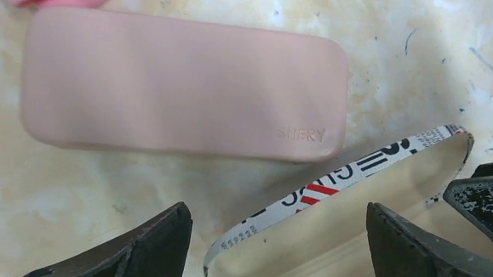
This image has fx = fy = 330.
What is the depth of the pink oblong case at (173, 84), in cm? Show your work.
True size ≈ 16.1 cm
Edges: (23, 74), (346, 97)
Size in the image = √((346 - 23)² + (97 - 74)²) = 324 px
Distance = focal length · true size / size in the image = 330 · 16.1 / 324 = 16.4 cm
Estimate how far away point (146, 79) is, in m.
0.165
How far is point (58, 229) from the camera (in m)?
0.186
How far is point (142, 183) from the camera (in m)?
0.193
